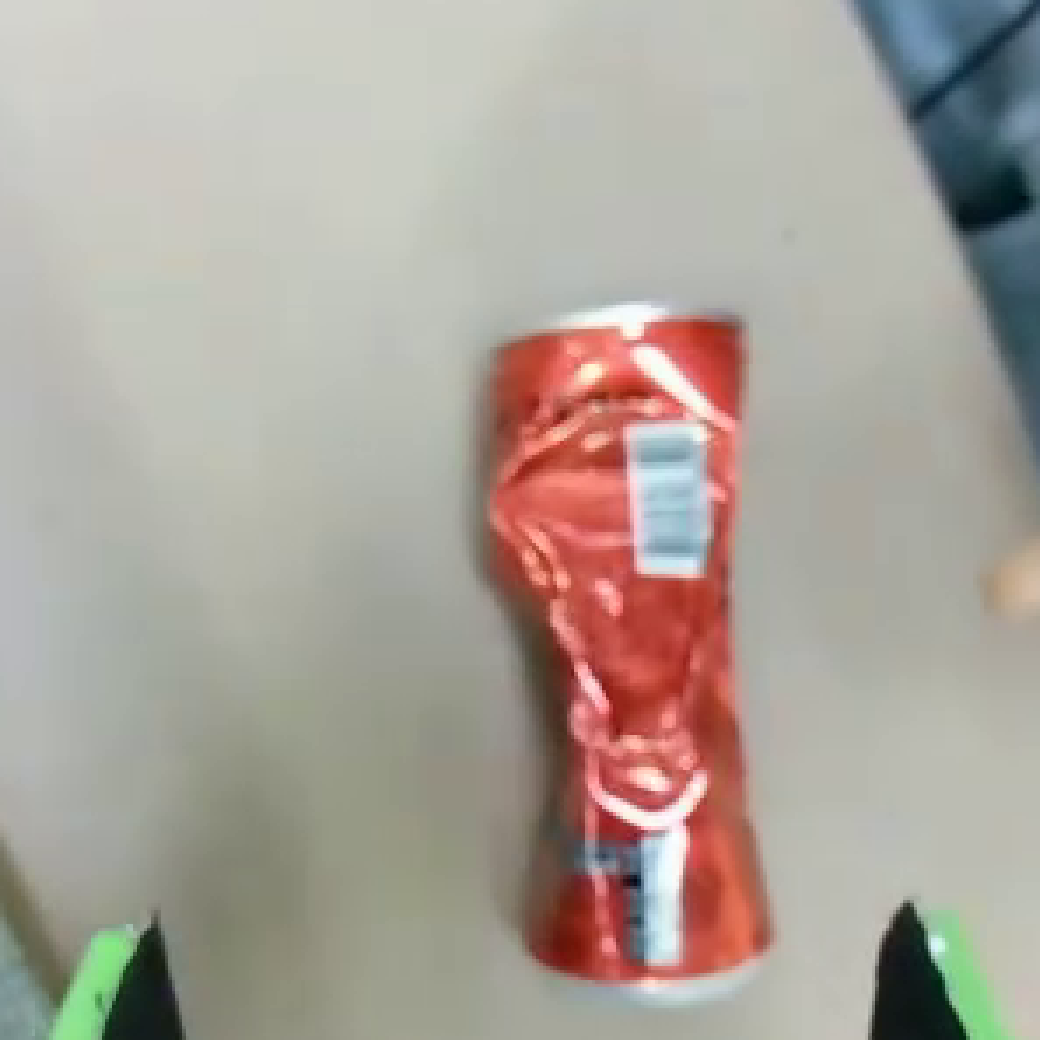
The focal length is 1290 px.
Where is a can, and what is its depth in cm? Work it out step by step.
Position in the image: (639, 653)
Edges: (607, 310), (636, 989)
Span in the image = √((636 − 607)² + (989 − 310)²) = 680 px
True span ≈ 12.1 cm
Distance = focal length × true span ÷ span in the image = 1290 × 12.1 ÷ 680 = 23.0 cm
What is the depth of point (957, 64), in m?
0.31
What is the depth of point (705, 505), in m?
0.23
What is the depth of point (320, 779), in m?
0.26
